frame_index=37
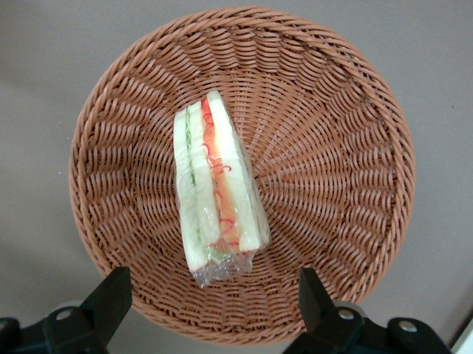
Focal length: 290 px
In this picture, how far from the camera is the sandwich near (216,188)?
The camera is 19.2 centimetres from the sandwich near (216,188).
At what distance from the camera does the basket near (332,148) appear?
It's about 27.3 centimetres away.
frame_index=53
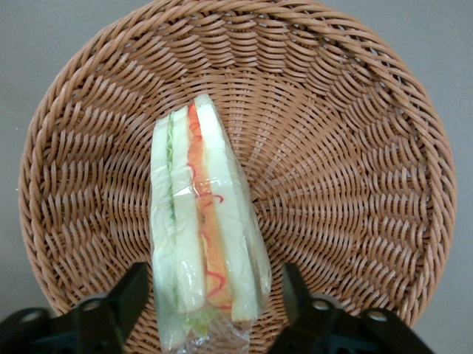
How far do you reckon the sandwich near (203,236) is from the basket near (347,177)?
It's about 13.6 centimetres.
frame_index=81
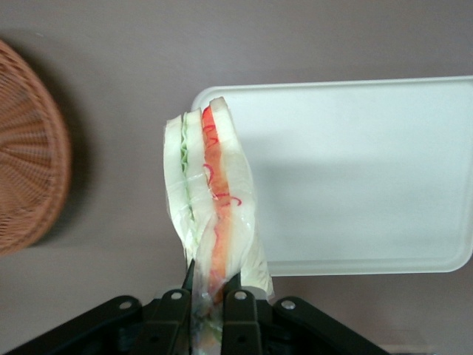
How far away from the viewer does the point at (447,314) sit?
43.1 centimetres or so.
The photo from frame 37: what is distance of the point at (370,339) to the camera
About 9.8 centimetres.
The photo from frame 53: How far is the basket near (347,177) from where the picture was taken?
Around 22.4 centimetres.
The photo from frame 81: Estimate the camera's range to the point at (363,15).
Its depth is about 33.8 centimetres.
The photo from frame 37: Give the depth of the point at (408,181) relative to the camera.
I'd estimate 23.2 centimetres.
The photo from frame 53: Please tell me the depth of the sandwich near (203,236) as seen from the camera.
About 13.9 centimetres from the camera.
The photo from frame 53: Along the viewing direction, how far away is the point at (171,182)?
Approximately 16.3 centimetres.
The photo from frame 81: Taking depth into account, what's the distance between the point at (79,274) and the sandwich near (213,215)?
Approximately 38.5 centimetres.
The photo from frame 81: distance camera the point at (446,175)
Looks like 37.9 centimetres.
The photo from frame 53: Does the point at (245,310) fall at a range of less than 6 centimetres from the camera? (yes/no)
No.
